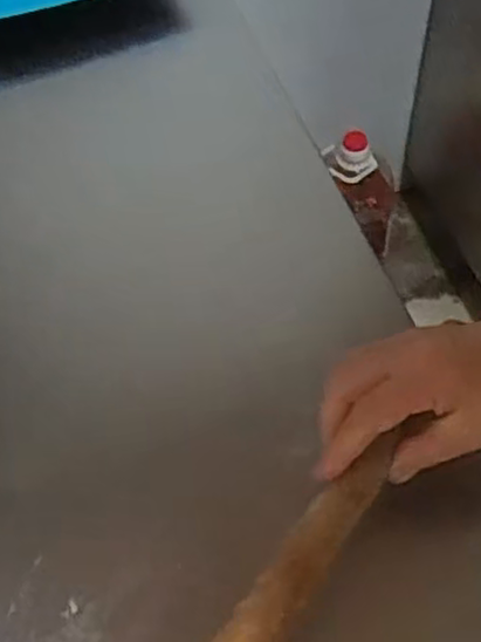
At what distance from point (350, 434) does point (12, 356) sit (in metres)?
0.33

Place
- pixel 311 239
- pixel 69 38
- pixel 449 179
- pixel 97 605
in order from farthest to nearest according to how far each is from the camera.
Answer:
pixel 449 179, pixel 69 38, pixel 311 239, pixel 97 605

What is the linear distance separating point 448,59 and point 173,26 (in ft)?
2.61

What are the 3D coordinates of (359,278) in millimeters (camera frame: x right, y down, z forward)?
(101, -37, 678)

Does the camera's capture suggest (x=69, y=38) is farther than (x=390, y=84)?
No

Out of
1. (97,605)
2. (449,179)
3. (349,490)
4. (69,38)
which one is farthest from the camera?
(449,179)

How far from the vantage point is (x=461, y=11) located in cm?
140.3

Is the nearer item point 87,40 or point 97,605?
point 97,605

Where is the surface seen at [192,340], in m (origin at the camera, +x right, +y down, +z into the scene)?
(-0.041, 0.016, 0.691)

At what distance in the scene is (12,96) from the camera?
33.24 inches

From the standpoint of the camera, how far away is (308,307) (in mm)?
689

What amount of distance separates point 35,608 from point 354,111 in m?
1.27

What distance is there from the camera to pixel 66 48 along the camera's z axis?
2.725 feet

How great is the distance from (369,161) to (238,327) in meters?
0.91

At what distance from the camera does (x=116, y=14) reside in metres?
0.82

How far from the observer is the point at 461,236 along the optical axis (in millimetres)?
1900

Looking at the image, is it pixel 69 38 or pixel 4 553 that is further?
pixel 69 38

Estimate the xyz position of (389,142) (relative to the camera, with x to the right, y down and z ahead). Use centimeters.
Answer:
(31.3, -37.6, 167.0)

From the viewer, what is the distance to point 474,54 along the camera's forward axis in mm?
1503

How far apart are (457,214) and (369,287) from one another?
1259 mm

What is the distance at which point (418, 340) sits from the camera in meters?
0.45

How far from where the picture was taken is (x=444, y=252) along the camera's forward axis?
75.91 inches

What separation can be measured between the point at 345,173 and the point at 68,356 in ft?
3.09
